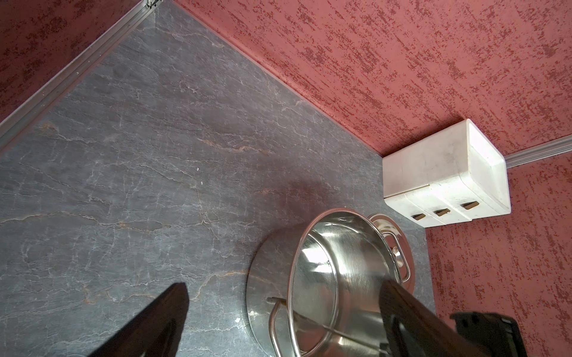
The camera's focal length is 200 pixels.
the point at (220, 13) or the point at (502, 212) farther away ... The point at (502, 212).
depth difference (the point at (356, 62) farther than the point at (54, 100)) ... 24.2 centimetres.
range to the point at (339, 24) ... 50.5 centimetres.
point-to-point distance the point at (502, 212)–the point at (220, 13) ... 101.1 centimetres.
camera-to-point at (293, 204) distance ... 51.4 centimetres.
distance from camera to the point at (360, 83) ... 62.0 centimetres.
dist the point at (360, 83) to the point at (339, 24) ... 17.5 centimetres.
